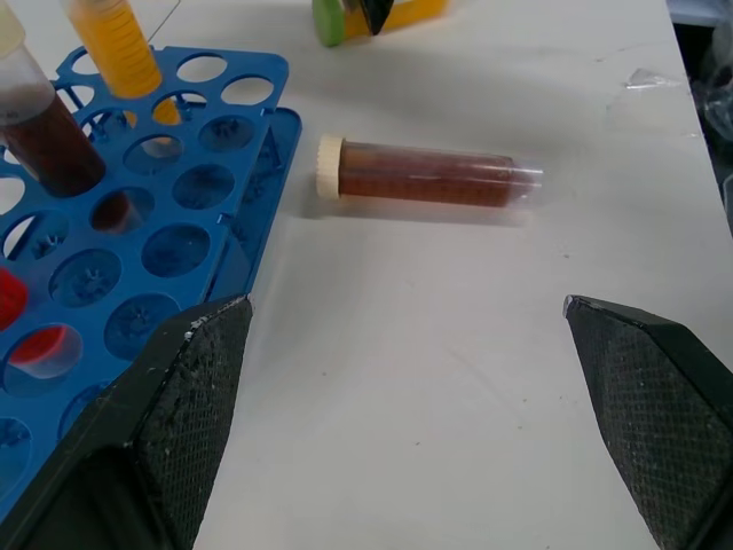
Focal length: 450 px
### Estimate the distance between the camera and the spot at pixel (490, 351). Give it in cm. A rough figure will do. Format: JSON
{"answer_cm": 20}

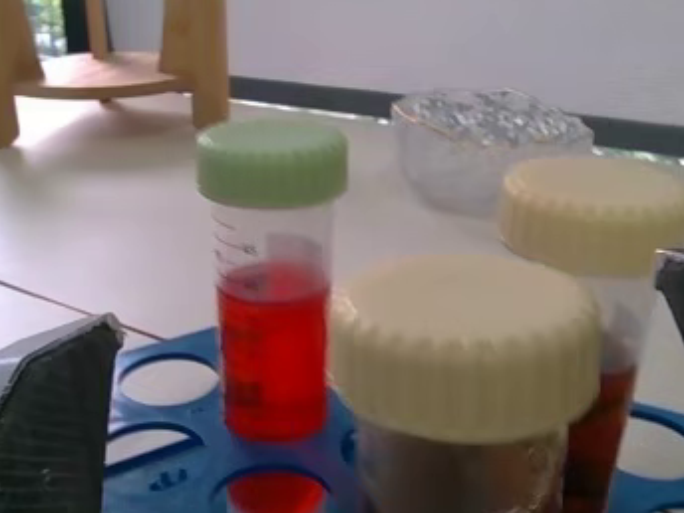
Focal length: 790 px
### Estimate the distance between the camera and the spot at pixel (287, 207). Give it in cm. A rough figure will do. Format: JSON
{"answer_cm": 16}

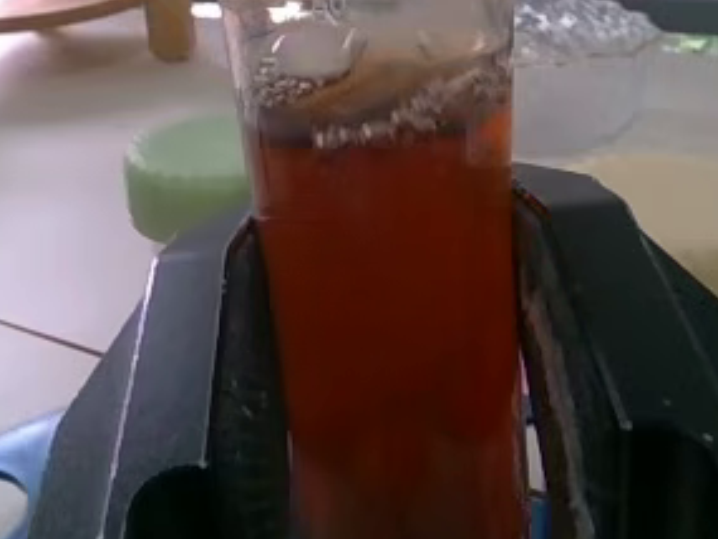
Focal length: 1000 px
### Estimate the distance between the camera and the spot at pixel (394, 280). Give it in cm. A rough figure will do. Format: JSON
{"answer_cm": 8}

